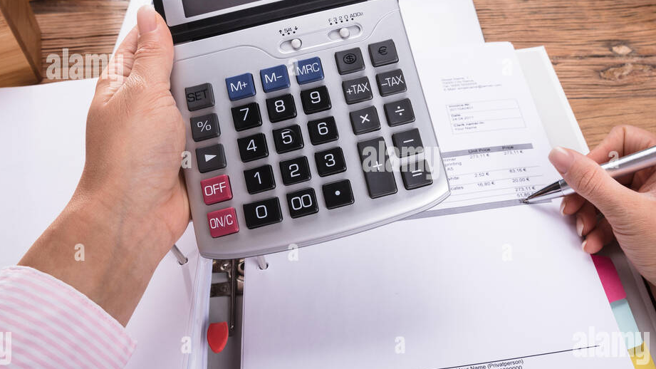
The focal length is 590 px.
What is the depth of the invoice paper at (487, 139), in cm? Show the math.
Edge pixels: (486, 42), (486, 209)
Actual size ~ 16.4 cm
Apparent size = 209 - 42 = 167 px
Distance from the camera = focal length * actual size / apparent size = 590 * 16.4 / 167 = 57.9 cm
